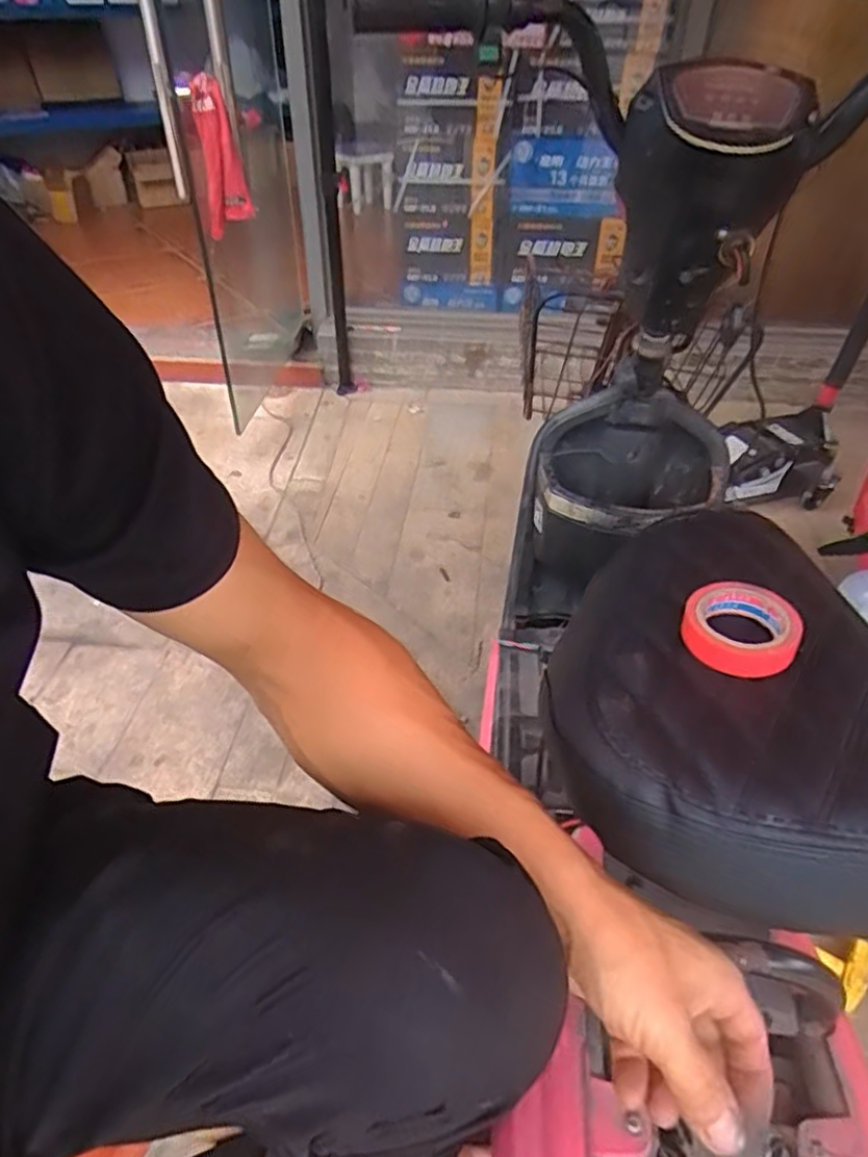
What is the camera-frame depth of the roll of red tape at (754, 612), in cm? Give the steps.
Opposite edges: (679, 630), (803, 630)
Physical size across the view ≈ 6.6 cm
Size in the image = 803 - 679 = 124 px
Focal length ≈ 700 px
Distance = focal length * physical size / size in the image = 700 * 6.6 / 124 = 37.3 cm
